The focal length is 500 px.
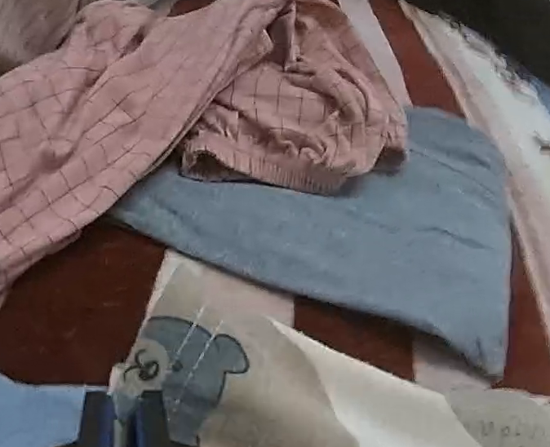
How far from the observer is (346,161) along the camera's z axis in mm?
315

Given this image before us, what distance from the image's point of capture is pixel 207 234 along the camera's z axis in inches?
11.35

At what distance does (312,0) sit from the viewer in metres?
0.392

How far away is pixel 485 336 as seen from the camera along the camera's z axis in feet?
0.900

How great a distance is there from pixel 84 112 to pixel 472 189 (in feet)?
0.909

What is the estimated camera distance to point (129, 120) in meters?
0.293

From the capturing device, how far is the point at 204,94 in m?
0.308

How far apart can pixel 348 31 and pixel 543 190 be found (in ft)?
0.899

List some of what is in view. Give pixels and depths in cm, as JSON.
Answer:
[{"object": "shirt", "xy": [125, 118], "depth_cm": 29.3}, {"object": "towel", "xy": [354, 233], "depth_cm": 30.7}]

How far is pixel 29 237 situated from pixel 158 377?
156 millimetres

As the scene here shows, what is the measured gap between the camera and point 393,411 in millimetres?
131

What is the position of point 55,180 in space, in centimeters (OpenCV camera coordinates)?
(-11.9, -2.5, 25.6)

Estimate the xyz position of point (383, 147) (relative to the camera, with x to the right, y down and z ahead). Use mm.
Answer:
(78, -53, 344)

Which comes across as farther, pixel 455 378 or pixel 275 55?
pixel 275 55

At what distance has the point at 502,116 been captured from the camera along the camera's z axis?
1.968 feet

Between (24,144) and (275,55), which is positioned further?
(275,55)

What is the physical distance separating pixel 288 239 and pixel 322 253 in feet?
0.071

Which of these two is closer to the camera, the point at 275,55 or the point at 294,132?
the point at 294,132
